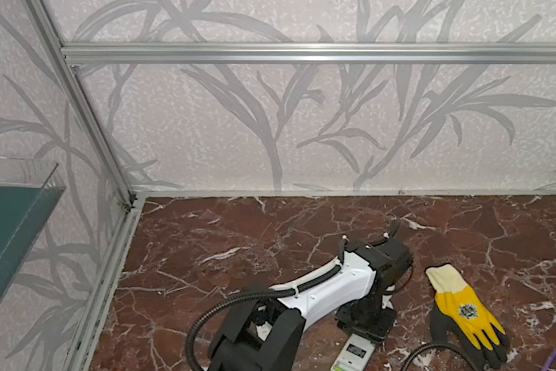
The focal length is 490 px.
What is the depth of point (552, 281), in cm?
108.7
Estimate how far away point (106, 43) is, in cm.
96.6
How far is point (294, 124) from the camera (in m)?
1.133
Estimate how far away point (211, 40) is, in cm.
96.8
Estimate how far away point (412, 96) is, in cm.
108.2
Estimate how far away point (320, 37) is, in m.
0.974
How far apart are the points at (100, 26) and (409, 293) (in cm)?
82.6
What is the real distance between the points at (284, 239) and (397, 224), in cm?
27.7
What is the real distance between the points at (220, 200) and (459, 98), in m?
0.634
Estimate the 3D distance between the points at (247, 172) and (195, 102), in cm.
22.7
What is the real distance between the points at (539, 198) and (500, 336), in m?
0.450
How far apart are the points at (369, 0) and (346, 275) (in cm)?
54.8
